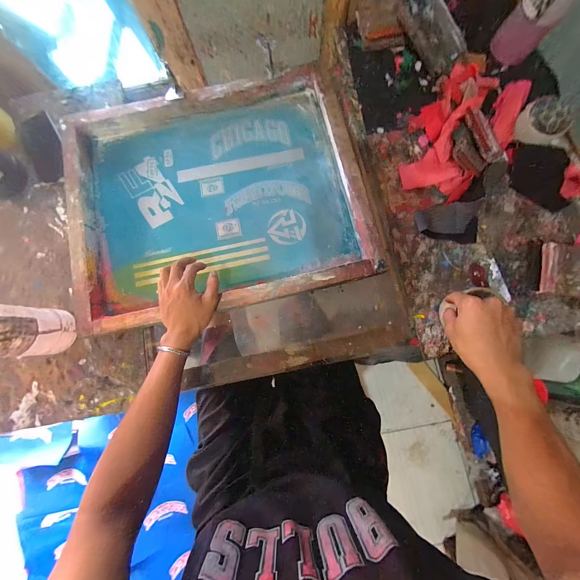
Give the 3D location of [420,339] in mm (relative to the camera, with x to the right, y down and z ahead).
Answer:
(233, 88, 449)

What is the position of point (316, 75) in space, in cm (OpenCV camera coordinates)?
(5.5, -43.7, 51.2)

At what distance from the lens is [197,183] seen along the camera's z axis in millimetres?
521

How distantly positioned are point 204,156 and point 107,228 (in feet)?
0.80

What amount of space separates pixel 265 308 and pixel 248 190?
24.5 centimetres

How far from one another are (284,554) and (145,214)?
56.0cm

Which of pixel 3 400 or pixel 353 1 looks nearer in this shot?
pixel 3 400

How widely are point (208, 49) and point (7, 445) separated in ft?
5.02

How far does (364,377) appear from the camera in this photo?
98.2cm

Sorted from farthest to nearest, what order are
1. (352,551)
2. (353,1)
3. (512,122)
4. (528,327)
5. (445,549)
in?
(445,549)
(353,1)
(512,122)
(528,327)
(352,551)

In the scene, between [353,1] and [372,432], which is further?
[353,1]

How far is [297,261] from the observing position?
488mm

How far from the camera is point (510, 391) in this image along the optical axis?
0.951 feet

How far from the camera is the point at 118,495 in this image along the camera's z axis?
0.964 ft

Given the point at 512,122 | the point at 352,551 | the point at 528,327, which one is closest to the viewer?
the point at 352,551

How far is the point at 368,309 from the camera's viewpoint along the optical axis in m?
0.47

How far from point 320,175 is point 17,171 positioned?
61.5cm

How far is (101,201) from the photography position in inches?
20.05

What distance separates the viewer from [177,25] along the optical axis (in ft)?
1.67

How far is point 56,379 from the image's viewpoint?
46.3 centimetres

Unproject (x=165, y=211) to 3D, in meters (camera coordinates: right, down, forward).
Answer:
(-0.252, -0.159, 0.509)

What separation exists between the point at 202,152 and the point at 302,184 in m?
0.23
